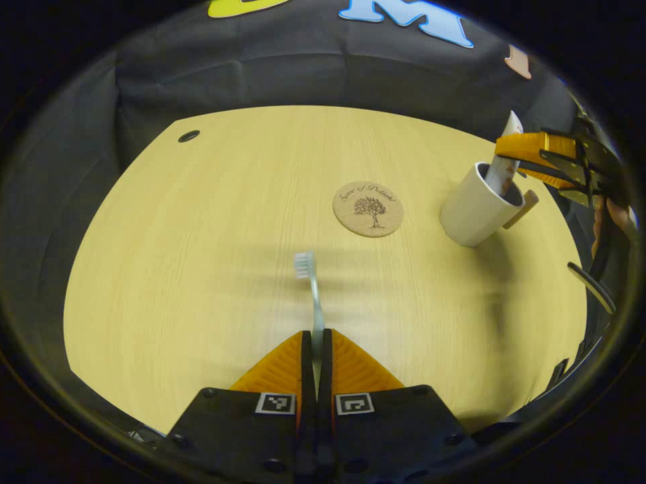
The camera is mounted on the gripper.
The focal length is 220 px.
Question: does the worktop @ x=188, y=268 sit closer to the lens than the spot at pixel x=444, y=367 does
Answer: No.

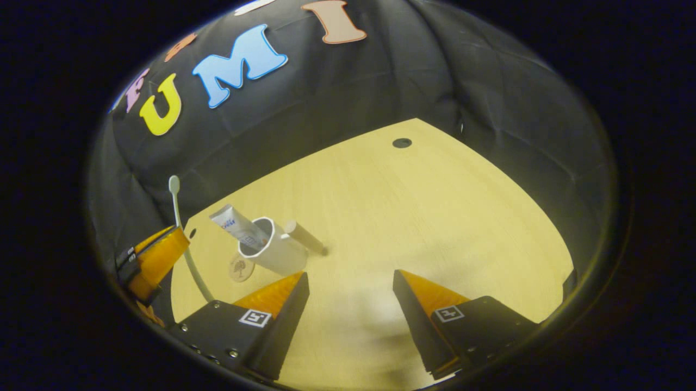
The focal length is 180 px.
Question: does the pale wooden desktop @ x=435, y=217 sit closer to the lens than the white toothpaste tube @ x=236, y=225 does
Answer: No.

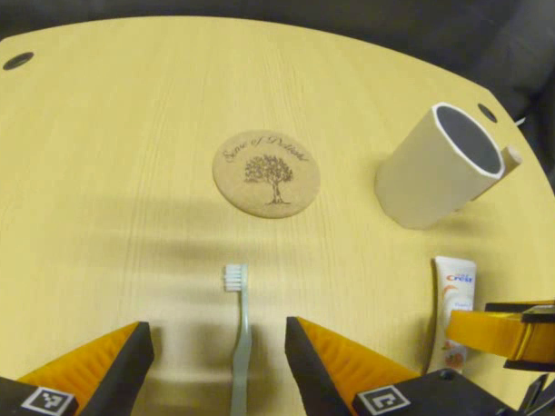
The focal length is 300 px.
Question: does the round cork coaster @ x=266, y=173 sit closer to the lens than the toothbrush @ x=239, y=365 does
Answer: No.

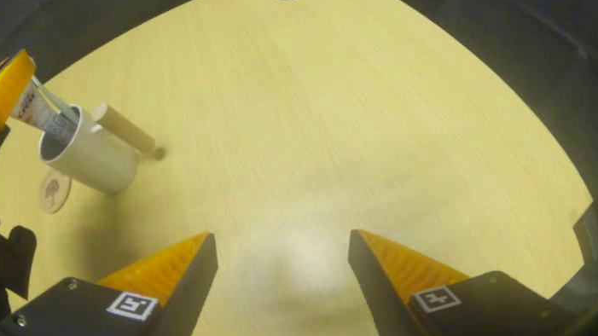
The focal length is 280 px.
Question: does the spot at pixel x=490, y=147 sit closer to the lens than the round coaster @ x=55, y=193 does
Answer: Yes.

